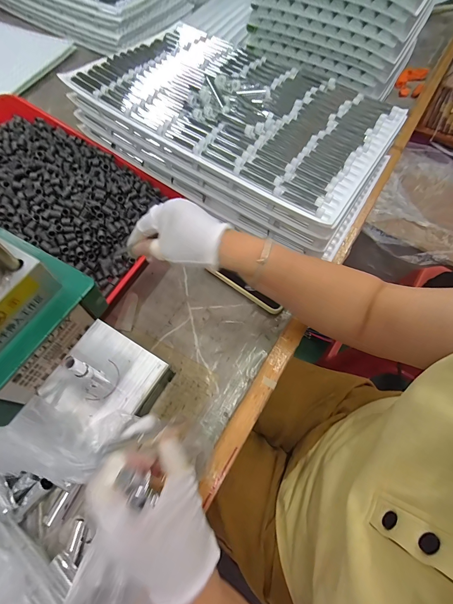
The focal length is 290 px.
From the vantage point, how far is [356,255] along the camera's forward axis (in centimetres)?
95.3

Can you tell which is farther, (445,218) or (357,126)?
(445,218)

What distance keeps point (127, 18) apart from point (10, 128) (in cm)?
47.9

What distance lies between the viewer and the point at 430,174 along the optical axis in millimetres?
908

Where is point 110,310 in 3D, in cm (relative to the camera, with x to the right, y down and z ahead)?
(-17.9, 1.4, 45.4)

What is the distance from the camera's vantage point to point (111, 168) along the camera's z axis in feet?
1.646

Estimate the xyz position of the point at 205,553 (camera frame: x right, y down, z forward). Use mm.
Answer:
(-16, 197, 230)

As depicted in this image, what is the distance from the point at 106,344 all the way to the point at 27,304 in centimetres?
22.5

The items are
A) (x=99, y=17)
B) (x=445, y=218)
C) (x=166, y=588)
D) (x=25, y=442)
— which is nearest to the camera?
(x=166, y=588)

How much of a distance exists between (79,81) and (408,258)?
86.0 cm

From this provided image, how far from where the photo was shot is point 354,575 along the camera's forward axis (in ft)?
0.690

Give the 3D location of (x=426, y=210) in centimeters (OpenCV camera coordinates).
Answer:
(57.9, -26.5, 85.4)

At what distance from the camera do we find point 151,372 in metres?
0.369

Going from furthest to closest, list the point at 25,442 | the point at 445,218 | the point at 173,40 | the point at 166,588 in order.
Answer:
the point at 445,218 → the point at 173,40 → the point at 25,442 → the point at 166,588

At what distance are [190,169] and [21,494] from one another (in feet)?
1.566

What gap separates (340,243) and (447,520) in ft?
1.291

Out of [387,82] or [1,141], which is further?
[387,82]

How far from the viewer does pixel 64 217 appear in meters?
0.453

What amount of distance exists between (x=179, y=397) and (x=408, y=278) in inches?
28.07

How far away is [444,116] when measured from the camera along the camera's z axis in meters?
1.110

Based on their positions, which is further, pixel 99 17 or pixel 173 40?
pixel 99 17

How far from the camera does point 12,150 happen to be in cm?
48.7

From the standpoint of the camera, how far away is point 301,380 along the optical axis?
19.64 inches
